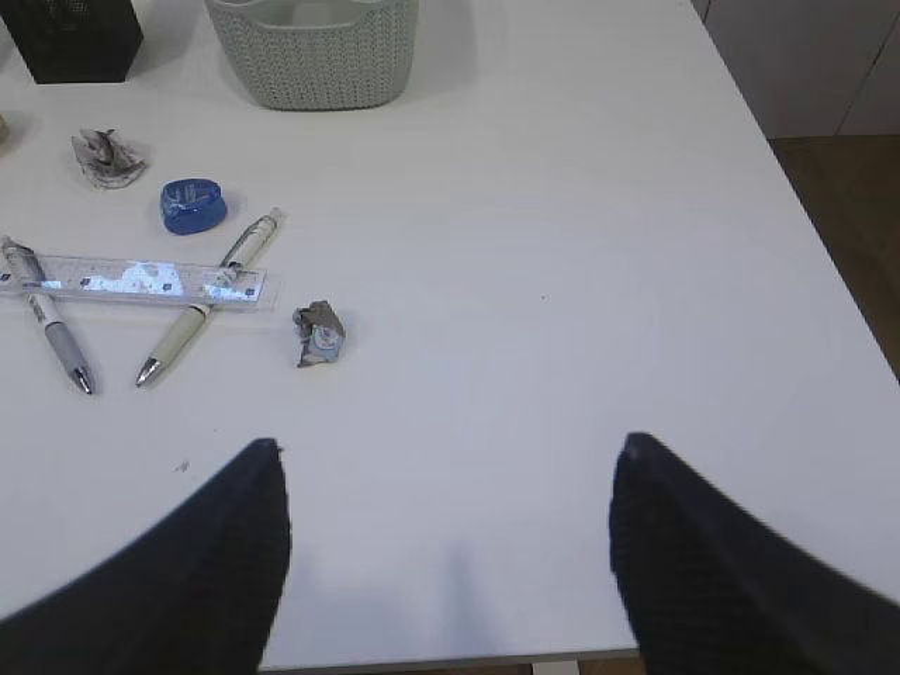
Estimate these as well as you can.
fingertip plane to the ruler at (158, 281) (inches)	11
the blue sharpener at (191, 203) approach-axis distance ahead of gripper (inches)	14
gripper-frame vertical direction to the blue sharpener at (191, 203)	down
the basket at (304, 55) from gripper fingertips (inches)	17
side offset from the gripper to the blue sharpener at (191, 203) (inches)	left: 6
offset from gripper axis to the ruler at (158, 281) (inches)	left: 7; down: 3
